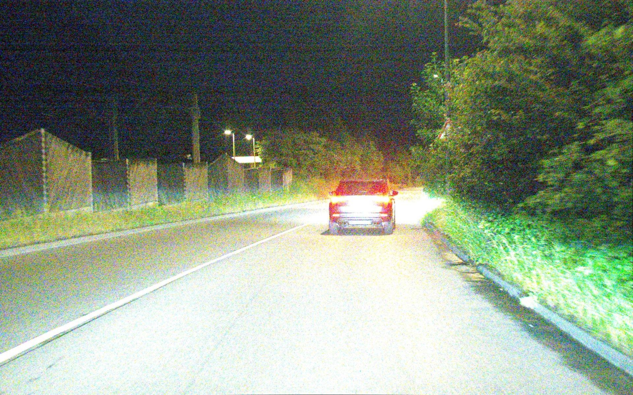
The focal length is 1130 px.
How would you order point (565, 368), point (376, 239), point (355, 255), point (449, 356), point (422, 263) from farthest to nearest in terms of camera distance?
1. point (376, 239)
2. point (355, 255)
3. point (422, 263)
4. point (449, 356)
5. point (565, 368)

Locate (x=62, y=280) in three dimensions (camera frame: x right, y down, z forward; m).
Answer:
(-3.82, 1.32, 17.15)

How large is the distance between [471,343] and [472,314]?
2.30 m

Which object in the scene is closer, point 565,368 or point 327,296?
point 565,368

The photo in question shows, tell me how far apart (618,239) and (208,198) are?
3766cm

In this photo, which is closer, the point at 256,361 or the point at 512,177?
the point at 256,361

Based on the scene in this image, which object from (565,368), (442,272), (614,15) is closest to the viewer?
(565,368)

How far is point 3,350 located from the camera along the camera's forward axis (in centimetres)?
986

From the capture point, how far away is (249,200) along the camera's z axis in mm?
50642

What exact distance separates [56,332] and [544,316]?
5.37m

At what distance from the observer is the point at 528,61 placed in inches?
599

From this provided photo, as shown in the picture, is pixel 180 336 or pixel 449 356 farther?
pixel 180 336

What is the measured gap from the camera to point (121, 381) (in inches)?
330

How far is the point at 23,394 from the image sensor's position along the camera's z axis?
7.90 metres

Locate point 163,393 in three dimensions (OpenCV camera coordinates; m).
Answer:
(-1.07, 1.41, 7.99)

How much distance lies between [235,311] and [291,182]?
5503 cm

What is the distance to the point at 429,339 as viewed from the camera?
11.0 metres

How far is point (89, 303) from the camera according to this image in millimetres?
13693

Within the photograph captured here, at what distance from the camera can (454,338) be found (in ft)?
35.8

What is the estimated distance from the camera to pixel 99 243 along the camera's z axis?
1067 inches

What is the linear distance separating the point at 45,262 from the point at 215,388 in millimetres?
13230

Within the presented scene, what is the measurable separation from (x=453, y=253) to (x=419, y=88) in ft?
78.6

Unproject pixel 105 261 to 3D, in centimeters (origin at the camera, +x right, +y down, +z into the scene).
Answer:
(-389, 126, 2101)
